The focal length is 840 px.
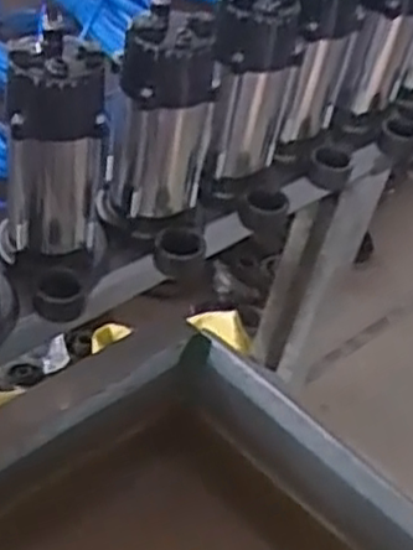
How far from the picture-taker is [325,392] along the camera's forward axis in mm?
1699

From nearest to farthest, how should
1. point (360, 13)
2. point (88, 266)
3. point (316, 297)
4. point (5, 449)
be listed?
point (5, 449) → point (88, 266) → point (360, 13) → point (316, 297)

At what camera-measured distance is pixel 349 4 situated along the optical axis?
3.242 ft

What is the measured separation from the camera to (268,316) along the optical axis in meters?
1.462

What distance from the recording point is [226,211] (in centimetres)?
100.4

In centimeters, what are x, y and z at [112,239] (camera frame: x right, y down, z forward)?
(-10.2, -3.7, 91.8)

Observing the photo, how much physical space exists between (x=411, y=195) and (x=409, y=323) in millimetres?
540

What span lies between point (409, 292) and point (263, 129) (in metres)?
0.979

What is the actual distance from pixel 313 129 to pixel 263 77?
7.29 inches

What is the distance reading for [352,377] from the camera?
1.741 m

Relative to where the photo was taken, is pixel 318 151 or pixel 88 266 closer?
pixel 88 266

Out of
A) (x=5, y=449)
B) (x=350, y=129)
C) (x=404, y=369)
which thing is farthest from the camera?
(x=404, y=369)

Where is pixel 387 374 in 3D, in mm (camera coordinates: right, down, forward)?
(377, 212, 1799)

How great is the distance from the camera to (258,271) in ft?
6.701

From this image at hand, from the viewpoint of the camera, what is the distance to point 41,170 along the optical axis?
806mm

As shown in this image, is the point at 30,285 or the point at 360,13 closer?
the point at 30,285

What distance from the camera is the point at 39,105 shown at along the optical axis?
2.476ft

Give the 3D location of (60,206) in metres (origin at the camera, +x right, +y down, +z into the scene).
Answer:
(-0.146, -0.067, 0.847)

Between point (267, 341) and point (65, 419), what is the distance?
750mm

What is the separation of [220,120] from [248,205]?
10.6 cm

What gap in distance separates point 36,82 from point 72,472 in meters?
0.399

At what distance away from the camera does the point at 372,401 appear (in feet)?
5.785

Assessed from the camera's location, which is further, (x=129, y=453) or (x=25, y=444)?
(x=129, y=453)
